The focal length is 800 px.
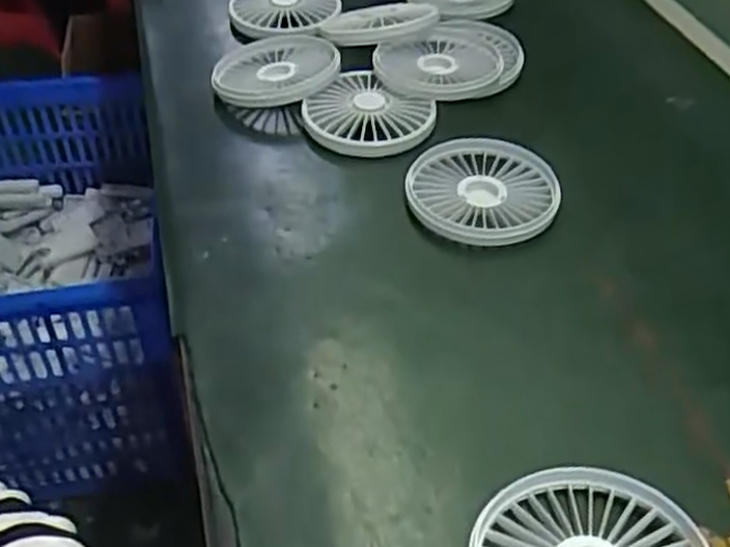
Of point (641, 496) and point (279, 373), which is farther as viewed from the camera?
point (279, 373)

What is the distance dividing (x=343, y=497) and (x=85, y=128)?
953 mm

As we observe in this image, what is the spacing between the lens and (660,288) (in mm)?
425

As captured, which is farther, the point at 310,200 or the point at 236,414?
the point at 310,200

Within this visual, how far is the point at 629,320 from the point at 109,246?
2.995ft

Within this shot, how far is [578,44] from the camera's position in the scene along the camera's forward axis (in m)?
0.604

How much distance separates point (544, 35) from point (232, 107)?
262 mm

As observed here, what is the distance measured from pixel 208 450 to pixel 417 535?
9.7 cm

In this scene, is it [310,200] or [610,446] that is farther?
[310,200]

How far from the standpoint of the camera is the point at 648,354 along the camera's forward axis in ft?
1.295

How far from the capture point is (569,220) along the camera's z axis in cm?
47.5

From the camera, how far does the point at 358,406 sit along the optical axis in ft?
1.228

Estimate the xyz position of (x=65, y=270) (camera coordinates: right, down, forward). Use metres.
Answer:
(-0.427, -0.005, 1.156)

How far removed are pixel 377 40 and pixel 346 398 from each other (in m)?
0.291

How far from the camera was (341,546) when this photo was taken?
0.321m

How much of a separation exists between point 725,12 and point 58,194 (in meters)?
1.125

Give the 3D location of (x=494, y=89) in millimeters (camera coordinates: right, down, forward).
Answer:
(91, -130, 561)

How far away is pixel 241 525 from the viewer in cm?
32.9

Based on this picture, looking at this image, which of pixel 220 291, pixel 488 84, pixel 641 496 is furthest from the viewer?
pixel 488 84

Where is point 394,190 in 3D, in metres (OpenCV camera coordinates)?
(0.018, -0.050, 0.485)

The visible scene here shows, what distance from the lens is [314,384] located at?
1.247 ft

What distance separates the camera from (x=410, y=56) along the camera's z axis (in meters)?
0.563

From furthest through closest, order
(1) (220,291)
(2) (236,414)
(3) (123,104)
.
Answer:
1. (3) (123,104)
2. (1) (220,291)
3. (2) (236,414)
